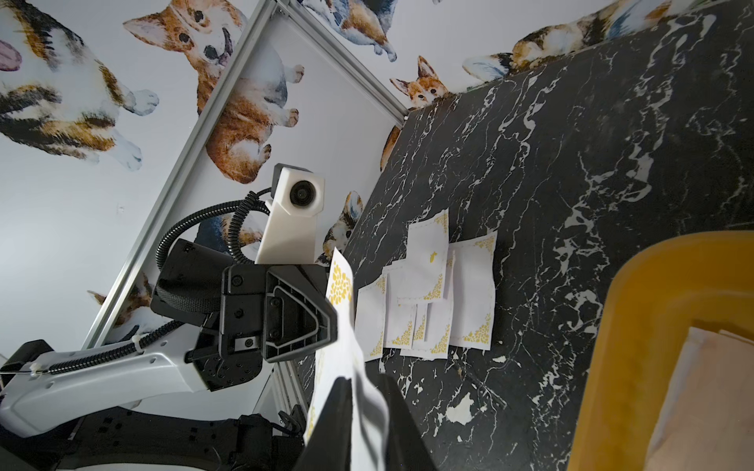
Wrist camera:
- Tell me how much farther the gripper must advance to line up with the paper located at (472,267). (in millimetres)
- 247 millimetres.
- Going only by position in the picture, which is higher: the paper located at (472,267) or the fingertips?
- The paper located at (472,267).
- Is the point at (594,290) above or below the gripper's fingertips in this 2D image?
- Above.
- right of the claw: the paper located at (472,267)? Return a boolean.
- True
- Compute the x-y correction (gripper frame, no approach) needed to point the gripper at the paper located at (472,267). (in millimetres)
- Right by 144 millimetres, down by 107 millimetres.
